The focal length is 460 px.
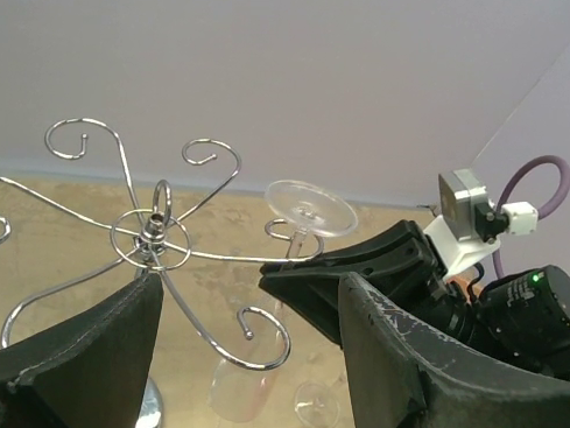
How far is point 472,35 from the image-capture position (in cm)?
81.0

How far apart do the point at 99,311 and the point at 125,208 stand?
2.257 feet

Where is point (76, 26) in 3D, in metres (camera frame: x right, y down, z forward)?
(-0.288, -0.259, 0.610)

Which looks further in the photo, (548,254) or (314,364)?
(548,254)

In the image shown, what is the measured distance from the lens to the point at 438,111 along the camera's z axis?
0.926 m

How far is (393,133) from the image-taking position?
3.075 feet

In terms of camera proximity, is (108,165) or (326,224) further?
(108,165)

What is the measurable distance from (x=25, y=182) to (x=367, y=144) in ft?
2.086

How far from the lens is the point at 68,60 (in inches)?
25.21

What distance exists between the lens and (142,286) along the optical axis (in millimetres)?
128

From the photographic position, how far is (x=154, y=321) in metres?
0.137

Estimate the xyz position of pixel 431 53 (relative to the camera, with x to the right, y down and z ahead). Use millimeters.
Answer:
(264, -290, 813)

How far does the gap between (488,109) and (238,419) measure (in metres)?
0.789

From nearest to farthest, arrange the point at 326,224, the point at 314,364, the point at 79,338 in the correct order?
1. the point at 79,338
2. the point at 326,224
3. the point at 314,364

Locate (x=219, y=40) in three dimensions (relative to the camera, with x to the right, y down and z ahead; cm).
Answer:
(-10.0, -26.5, 68.4)

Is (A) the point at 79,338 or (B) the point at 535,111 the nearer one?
(A) the point at 79,338

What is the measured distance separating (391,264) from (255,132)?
55.7 cm

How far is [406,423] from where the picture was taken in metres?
0.077

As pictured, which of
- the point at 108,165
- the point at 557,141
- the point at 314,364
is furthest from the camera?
the point at 557,141

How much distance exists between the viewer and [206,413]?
56.8cm

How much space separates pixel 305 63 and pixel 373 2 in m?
0.141

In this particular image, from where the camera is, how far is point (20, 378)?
0.215ft

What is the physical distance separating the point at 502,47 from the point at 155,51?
636 millimetres
